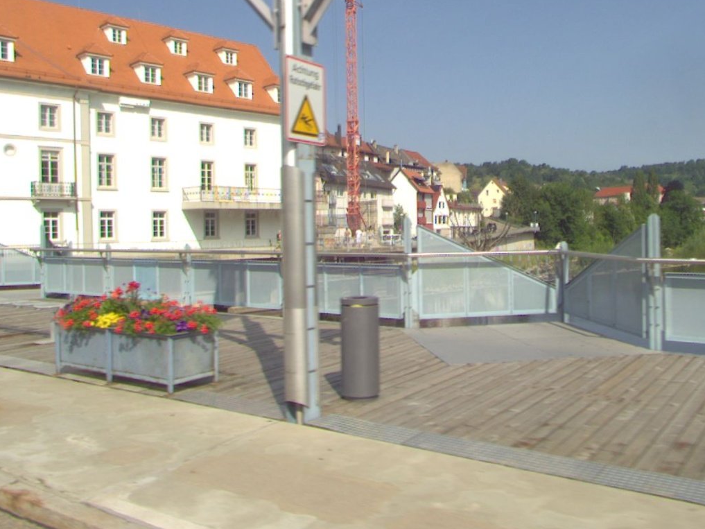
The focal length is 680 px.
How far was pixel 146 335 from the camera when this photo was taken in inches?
240

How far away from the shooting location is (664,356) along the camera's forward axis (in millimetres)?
7209

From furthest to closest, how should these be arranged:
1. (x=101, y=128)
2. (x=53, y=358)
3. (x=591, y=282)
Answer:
(x=101, y=128), (x=591, y=282), (x=53, y=358)

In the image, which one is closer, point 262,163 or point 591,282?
point 591,282

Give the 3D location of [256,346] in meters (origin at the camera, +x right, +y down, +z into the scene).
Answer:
(-1.12, 0.93, 8.21)

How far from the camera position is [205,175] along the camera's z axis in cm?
5629

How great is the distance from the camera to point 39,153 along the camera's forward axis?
42693 millimetres

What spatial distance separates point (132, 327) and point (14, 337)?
3.95 m

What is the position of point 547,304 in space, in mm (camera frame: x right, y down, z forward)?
(2792, 551, 9574)

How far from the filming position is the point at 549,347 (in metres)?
7.74

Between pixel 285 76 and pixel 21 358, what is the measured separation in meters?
4.99

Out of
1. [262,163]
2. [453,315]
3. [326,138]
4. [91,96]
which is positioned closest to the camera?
[326,138]

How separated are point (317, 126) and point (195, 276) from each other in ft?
24.2

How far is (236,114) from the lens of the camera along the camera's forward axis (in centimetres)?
5228

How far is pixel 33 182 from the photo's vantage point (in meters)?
42.6

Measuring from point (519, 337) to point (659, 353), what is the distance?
5.57 ft

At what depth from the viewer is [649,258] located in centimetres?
747

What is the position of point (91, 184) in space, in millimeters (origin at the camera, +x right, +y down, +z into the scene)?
(-16769, -5027, 44932)

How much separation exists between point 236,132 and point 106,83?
10.1 metres

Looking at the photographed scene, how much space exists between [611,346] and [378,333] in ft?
11.4

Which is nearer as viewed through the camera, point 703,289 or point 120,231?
point 703,289

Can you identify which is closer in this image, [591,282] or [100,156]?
[591,282]

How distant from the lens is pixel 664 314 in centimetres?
732
